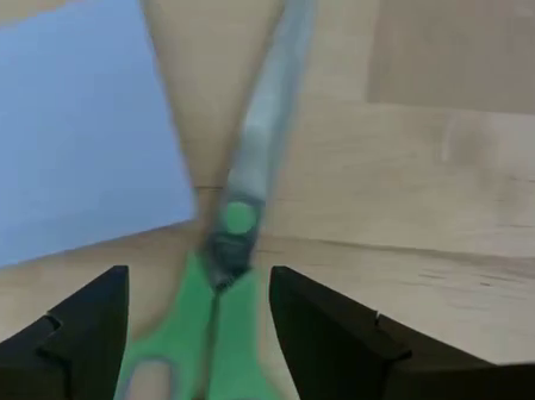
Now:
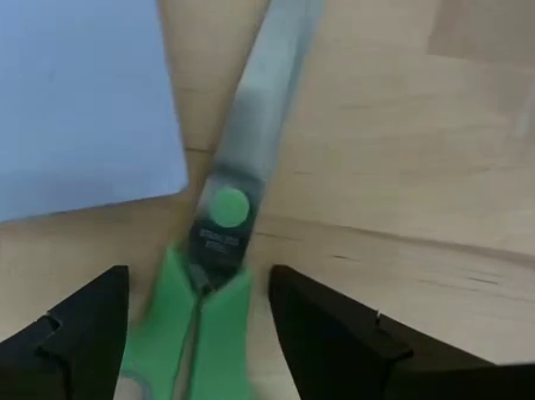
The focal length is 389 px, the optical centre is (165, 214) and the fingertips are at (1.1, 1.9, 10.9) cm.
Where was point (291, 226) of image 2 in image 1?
[280, 242]
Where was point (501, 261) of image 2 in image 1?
[444, 260]
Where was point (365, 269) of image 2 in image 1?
[342, 272]
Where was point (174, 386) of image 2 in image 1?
[197, 367]
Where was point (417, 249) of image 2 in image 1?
[379, 254]
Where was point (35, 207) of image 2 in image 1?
[76, 239]
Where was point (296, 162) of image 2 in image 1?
[281, 193]
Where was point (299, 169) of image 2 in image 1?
[284, 198]
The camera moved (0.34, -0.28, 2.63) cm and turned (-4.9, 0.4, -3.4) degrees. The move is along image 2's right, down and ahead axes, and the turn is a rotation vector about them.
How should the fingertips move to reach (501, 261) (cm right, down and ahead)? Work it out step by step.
Same point in image 1: (444, 260)
Lens distortion: small
Corrected for the turn = (444, 260) rotated by (4.9, -0.4, 3.4) degrees = (435, 243)
Disparity in x = 435 - 501 = -66 px
Pixels from centre = 435 - 165 = 270 px
Depth = (focal length * move right - pixels from centre * move ahead) / disparity = (389 * 0.34 - 270 * 2.63) / (-66) = (132.26 - 710.1) / (-66) = -577.84 / (-66) = 8.8 cm
Right of the camera = (x - centre x) * depth / focal length = (501 - 165) * 8.8 / 389 = 7.6 cm
Down from the camera = (y - centre y) * depth / focal length = (261 - 214) * 8.8 / 389 = 1.1 cm
From the fingertips = (right, down, depth) - fingertips = (7.6, 1.1, 8.8) - (1.1, 1.9, 10.9) = (6.5, -0.8, -2.1) cm
Between the fingers? no
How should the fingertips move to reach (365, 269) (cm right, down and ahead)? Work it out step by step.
Same point in image 1: (342, 272)
Lens distortion: small
Corrected for the turn = (342, 272) rotated by (4.9, -0.4, 3.4) degrees = (334, 248)
Disparity in x = 334 - 365 = -31 px
Pixels from centre = 334 - 165 = 169 px
Depth = (focal length * move right - pixels from centre * move ahead) / disparity = (389 * 0.34 - 169 * 2.63) / (-31) = (132.26 - 444.47) / (-31) = -312.21 / (-31) = 10.1 cm
Right of the camera = (x - centre x) * depth / focal length = (365 - 165) * 10.1 / 389 = 5.2 cm
Down from the camera = (y - centre y) * depth / focal length = (269 - 214) * 10.1 / 389 = 1.4 cm
From the fingertips = (right, down, depth) - fingertips = (5.2, 1.4, 10.1) - (1.1, 1.9, 10.9) = (4.1, -0.5, -0.8) cm
Between the fingers? maybe
